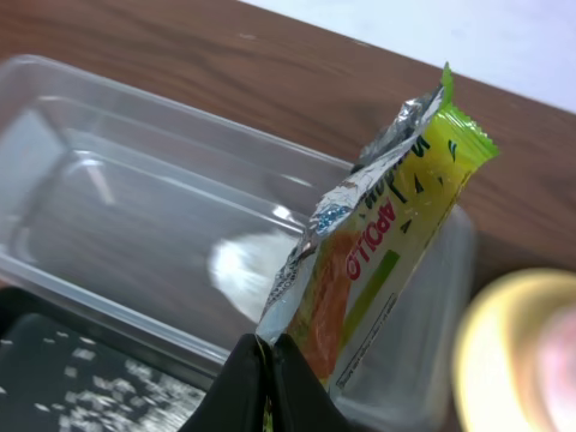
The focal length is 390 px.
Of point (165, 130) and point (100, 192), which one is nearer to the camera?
point (165, 130)

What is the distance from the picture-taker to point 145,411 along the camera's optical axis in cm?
25.9

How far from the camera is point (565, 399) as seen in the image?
0.254 metres

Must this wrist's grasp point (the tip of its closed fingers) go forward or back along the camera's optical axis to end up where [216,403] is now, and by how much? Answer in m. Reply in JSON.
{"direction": "back", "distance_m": 0.034}

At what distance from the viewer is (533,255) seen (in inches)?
13.82

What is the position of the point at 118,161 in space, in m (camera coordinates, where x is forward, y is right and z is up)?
(0.340, -0.153, 0.049)

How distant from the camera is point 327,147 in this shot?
1.256ft

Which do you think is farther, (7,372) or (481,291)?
(481,291)

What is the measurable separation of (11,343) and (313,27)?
0.434 m

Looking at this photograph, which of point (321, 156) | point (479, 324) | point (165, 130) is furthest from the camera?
point (479, 324)

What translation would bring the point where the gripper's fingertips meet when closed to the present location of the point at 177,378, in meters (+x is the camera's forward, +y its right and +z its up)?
(0.176, -0.072, -0.082)

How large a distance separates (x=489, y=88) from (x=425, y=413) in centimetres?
38.2

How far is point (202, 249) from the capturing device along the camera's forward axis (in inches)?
12.43

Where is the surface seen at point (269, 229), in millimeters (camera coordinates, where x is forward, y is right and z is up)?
(329, -16, -12)

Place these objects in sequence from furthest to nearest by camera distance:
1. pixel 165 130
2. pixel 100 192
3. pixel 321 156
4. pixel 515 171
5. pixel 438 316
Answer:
1. pixel 515 171
2. pixel 100 192
3. pixel 165 130
4. pixel 321 156
5. pixel 438 316

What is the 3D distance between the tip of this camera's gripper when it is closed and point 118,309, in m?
0.131

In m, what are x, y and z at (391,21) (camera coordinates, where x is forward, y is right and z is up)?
(0.421, 0.109, 0.207)

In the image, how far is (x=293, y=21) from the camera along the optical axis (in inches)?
18.13

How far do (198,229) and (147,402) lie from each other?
0.440 feet

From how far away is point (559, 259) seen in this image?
35.2 cm

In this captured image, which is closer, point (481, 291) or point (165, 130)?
point (165, 130)

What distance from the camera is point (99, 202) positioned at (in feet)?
1.061

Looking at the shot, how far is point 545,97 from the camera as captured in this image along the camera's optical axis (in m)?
0.431

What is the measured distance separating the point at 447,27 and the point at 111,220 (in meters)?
0.377

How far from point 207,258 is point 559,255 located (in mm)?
306

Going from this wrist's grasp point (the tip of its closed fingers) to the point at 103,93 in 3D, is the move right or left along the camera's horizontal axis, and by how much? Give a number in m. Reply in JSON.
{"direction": "left", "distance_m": 0.121}

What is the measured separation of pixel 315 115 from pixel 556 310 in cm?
26.7
